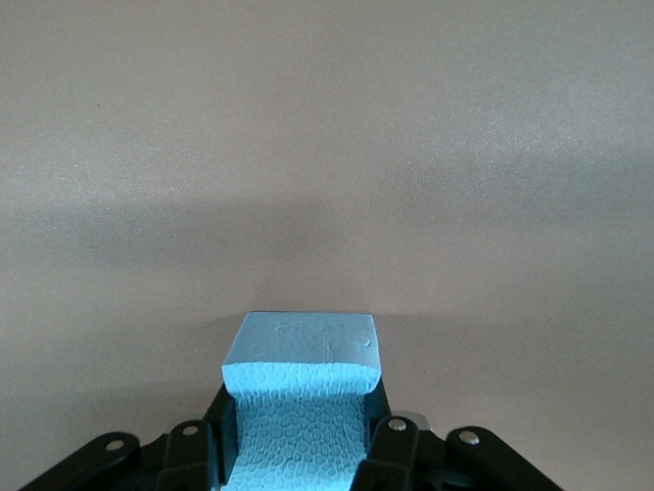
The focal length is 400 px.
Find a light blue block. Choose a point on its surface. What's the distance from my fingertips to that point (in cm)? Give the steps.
Where the fingertips would meet: at (303, 391), depth ~ 16.4 cm
Light blue block: at (300, 372), depth ~ 13.3 cm
Forward = object depth - fingertip depth = 13.3 - 16.4 = -3.1 cm
Right of the fingertips ~ 0.1 cm
Down from the fingertips ~ -1.8 cm
Total distance = sqrt(forward**2 + right**2 + down**2) = sqrt((-3.1)**2 + 0.1**2 + (-1.8)**2) = 3.6 cm
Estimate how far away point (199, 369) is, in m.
0.198
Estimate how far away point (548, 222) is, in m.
0.183
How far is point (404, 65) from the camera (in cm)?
17.4
